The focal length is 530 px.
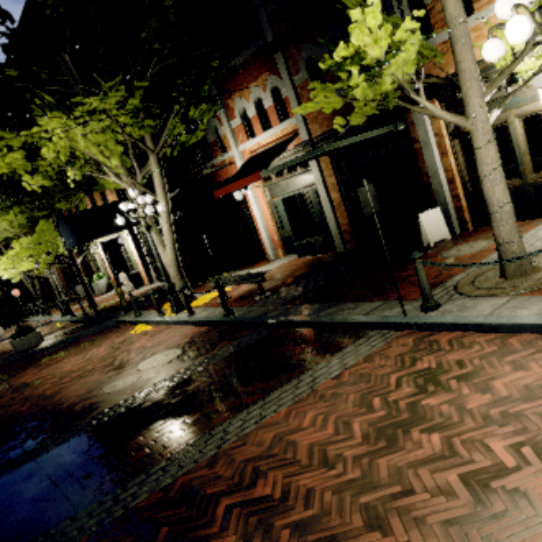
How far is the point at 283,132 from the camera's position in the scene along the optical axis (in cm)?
1704

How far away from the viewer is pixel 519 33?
16.1ft

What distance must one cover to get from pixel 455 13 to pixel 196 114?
889 centimetres

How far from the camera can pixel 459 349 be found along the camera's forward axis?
6.22m

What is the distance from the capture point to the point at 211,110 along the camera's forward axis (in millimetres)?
14644

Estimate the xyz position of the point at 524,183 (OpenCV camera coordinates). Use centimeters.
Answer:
(528, -180, 1110)

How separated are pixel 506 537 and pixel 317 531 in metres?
1.32

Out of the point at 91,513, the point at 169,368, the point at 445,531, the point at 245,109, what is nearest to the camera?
the point at 445,531

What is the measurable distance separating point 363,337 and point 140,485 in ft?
12.6

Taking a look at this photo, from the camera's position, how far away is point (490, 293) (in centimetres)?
739

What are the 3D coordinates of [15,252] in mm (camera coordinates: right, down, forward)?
(-10811, -746, 22246)

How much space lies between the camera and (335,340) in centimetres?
812

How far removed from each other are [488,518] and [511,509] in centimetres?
16

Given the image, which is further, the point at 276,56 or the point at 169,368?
the point at 276,56

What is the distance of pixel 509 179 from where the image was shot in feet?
37.6

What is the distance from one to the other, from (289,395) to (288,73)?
11.1m

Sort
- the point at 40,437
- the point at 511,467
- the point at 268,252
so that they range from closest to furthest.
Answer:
the point at 511,467 → the point at 40,437 → the point at 268,252

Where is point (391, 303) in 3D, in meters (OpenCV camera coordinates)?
(1.98, 0.55, 8.62)

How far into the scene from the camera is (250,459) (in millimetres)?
5266

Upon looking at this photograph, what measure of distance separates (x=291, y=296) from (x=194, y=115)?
6.33 m

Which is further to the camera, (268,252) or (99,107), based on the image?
(268,252)

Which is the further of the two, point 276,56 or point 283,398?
point 276,56

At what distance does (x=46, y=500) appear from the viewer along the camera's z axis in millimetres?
5965
